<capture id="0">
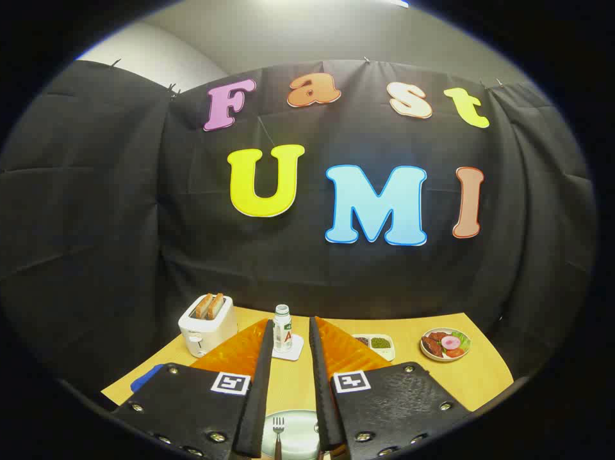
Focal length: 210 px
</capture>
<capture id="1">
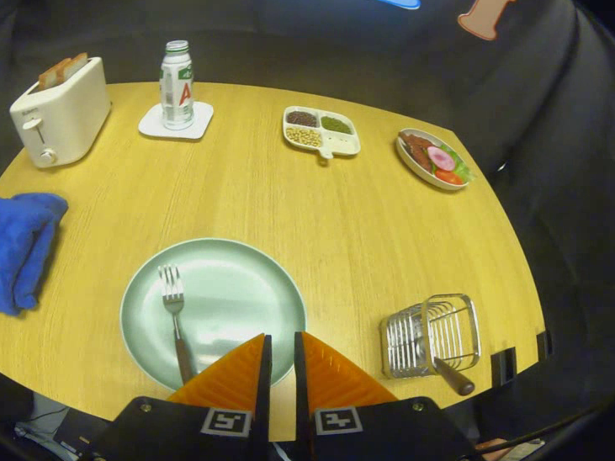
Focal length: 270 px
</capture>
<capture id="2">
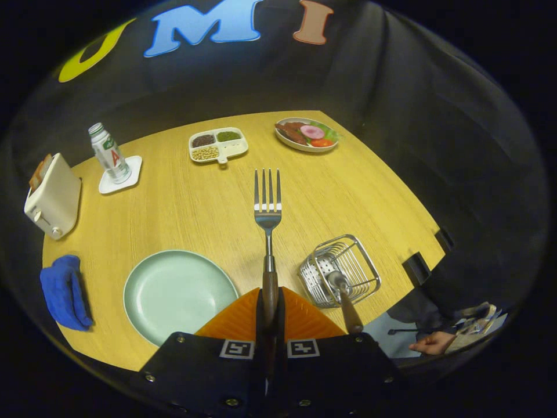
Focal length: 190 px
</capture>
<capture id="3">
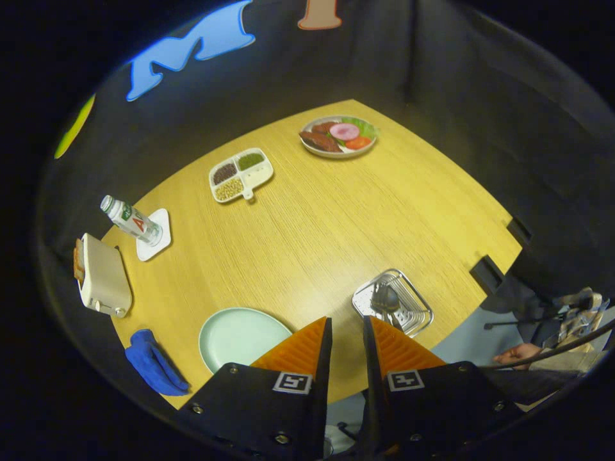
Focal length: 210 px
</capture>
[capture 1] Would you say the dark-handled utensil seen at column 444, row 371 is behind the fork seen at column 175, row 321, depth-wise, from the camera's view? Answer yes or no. No
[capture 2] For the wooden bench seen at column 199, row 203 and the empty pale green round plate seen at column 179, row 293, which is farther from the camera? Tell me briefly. The wooden bench, I'd say.
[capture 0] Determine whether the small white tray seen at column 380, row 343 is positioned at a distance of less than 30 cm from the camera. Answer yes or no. No
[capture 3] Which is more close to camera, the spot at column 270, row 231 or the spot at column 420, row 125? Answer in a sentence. The closer one is the spot at column 270, row 231.
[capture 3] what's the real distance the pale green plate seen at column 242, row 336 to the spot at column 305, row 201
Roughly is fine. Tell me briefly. About 33 cm, straight-line.
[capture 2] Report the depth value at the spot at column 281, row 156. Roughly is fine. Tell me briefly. 50 cm from the camera.
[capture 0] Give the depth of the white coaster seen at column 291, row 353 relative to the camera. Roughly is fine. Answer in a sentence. It's about 51 cm away.
